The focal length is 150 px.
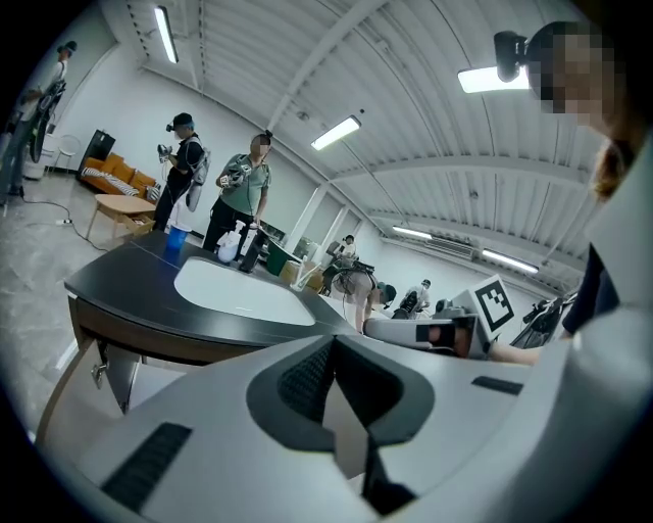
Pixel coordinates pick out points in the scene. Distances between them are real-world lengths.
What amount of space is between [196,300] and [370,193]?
420.3cm

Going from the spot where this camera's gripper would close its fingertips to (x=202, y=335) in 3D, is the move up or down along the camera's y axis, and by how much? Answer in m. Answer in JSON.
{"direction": "down", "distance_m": 0.073}

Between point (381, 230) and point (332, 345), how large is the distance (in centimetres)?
535.1

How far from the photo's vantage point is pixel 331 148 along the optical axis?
2.761 meters

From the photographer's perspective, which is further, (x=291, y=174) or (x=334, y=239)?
(x=334, y=239)

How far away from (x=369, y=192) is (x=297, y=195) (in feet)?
6.249

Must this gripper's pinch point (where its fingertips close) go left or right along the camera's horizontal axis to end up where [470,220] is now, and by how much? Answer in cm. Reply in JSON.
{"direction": "right", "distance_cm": 277.8}

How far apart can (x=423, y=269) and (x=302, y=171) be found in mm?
4449

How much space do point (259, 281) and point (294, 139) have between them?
3.730 m

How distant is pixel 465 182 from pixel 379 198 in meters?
2.265

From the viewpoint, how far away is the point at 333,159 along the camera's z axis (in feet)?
10.237

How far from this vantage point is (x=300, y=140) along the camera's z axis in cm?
287.3

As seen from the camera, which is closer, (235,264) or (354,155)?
(235,264)

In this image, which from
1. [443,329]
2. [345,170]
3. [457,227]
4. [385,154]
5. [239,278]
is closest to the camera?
[443,329]

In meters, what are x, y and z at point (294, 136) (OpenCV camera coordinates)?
(-0.784, -2.752, 2.802)

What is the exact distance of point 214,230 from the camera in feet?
4.456

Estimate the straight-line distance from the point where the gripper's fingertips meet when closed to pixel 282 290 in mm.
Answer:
568

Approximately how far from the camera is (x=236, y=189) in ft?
4.193

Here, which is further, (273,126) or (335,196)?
(335,196)

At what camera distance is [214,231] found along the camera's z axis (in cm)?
136.2

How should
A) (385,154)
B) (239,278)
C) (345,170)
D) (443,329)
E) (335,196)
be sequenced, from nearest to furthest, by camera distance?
(443,329), (239,278), (385,154), (345,170), (335,196)

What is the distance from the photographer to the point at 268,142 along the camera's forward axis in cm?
126.1

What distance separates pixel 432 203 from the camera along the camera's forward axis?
2.733 m

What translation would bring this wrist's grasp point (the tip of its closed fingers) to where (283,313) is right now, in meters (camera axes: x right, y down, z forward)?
(-0.152, 0.106, 0.340)

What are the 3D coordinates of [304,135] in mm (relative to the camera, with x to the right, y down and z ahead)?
(-526, -2607, 2646)

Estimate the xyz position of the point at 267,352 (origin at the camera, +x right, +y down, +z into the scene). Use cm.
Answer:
(-3.6, 5.4, 7.9)

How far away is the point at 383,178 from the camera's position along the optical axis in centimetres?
290.4
